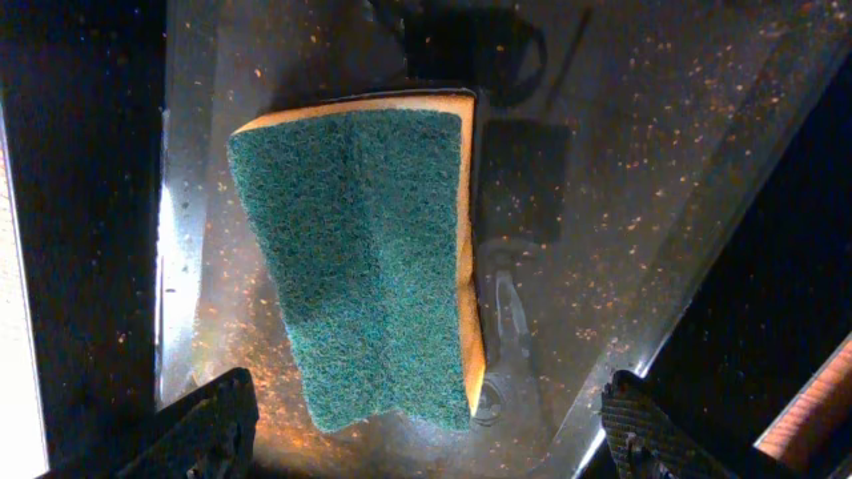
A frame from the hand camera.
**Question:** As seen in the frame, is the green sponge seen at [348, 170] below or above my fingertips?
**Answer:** Above.

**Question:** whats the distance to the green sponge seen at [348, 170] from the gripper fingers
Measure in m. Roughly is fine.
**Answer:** 0.05 m.

